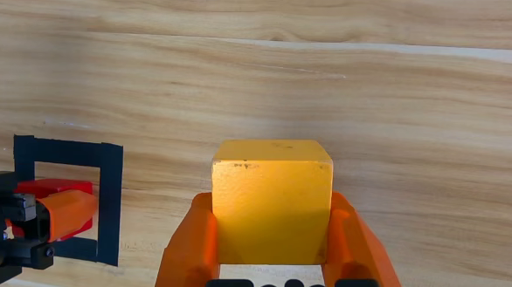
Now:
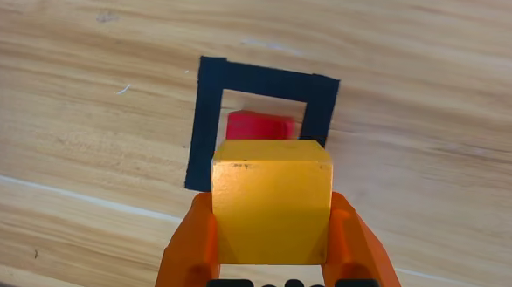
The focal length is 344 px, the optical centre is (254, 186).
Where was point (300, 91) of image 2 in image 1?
[95, 158]
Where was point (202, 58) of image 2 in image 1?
[15, 136]
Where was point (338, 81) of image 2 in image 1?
[122, 147]
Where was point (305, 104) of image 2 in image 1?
[99, 168]
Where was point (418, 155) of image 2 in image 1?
hidden
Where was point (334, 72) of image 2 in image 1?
[117, 140]
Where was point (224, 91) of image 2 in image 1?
[36, 163]
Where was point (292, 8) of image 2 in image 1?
[78, 91]
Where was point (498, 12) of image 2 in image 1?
[234, 82]
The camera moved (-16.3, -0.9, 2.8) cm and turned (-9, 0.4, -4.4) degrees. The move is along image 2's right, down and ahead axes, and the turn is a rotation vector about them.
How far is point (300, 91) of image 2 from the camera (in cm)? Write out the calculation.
Same point in image 1: (95, 158)
Lens distortion: small
With the camera's turn undone = (95, 158) rotated by (9, -0.4, 4.4) degrees = (92, 90)
Disparity in x = 92 - 300 = -208 px
Pixels from centre = 92 - 254 = -162 px
Depth = (focal length · move right - pixels from centre · move ahead) / disparity = (344 · (-16.3) - (-162) · 2.8) / (-208) = (-5607.2 - (-453.6)) / (-208) = -5153.6 / (-208) = 24.8 cm
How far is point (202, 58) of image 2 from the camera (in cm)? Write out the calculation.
Same point in image 1: (15, 136)
Lens distortion: small
With the camera's turn undone = (15, 136) rotated by (9, -0.4, 4.4) degrees = (8, 59)
Disparity in x = 8 - 202 = -194 px
Pixels from centre = 8 - 254 = -246 px
Depth = (focal length · move right - pixels from centre · move ahead) / disparity = (344 · (-16.3) - (-246) · 2.8) / (-194) = (-5607.2 - (-688.8)) / (-194) = -4918.4 / (-194) = 25.4 cm
